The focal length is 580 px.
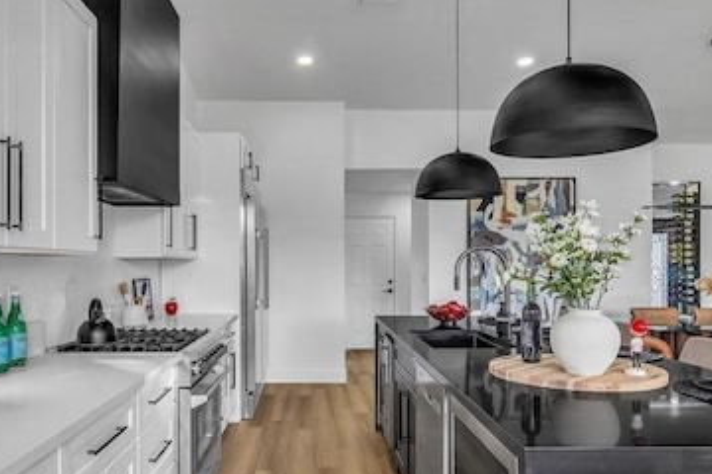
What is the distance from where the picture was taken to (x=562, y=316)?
6.64 feet

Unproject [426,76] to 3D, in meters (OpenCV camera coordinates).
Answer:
(0.66, -1.55, 5.78)

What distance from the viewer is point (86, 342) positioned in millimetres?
2704

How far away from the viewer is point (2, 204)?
174 centimetres

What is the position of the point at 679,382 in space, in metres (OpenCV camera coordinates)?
(1.09, 0.50, 2.01)

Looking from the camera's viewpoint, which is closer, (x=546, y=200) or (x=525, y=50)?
(x=525, y=50)

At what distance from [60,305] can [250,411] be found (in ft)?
7.84

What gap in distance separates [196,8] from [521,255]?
4408mm

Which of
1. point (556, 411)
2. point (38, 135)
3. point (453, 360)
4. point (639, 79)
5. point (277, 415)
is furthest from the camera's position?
point (639, 79)

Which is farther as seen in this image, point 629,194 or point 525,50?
point 629,194

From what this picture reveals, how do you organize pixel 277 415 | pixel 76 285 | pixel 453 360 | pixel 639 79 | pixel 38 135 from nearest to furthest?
1. pixel 38 135
2. pixel 453 360
3. pixel 76 285
4. pixel 277 415
5. pixel 639 79

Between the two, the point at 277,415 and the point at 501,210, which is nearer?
the point at 277,415

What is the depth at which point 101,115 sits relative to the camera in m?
2.47

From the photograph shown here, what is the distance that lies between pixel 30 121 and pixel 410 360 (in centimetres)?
202

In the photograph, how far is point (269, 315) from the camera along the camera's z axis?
6364 millimetres

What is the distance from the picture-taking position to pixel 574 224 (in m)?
2.04

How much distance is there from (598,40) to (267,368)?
451 centimetres

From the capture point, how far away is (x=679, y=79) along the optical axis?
595 cm

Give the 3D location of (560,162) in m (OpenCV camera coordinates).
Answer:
(2.42, -0.87, 7.16)

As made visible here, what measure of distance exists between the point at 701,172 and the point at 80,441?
8448mm

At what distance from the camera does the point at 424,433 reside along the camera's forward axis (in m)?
2.55

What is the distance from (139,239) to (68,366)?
1.56 meters

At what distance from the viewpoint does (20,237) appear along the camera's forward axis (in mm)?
1845
